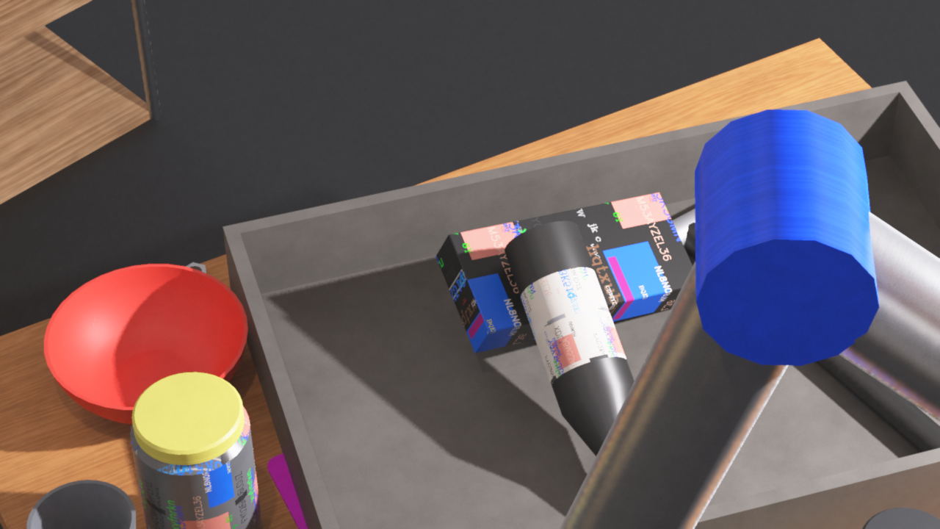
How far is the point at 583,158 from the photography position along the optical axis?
1.817 meters

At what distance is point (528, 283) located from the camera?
1.662 metres

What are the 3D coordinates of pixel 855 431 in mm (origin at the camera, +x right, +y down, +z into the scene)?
(298, 129, 1693)

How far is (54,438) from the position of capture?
1703 millimetres

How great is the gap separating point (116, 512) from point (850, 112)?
72.3 cm

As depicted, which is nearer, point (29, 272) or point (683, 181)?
point (683, 181)

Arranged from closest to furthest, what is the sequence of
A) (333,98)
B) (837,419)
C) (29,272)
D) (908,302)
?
1. (908,302)
2. (837,419)
3. (29,272)
4. (333,98)

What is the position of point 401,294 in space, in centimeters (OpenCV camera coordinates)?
(-5.7, 2.5, 180.7)

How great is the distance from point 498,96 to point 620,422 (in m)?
1.841

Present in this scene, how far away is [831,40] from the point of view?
3.022 m

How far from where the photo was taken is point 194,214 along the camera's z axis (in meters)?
2.786

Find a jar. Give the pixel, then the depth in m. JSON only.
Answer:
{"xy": [194, 455], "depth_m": 1.504}

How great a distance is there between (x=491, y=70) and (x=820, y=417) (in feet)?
4.458

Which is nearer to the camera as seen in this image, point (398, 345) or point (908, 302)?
point (908, 302)

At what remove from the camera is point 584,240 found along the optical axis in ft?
5.728

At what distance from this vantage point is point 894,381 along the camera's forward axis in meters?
1.028

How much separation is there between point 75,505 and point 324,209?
34.3 centimetres

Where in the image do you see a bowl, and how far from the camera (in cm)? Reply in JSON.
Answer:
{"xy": [142, 334], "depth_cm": 177.0}

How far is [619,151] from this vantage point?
1.822 meters
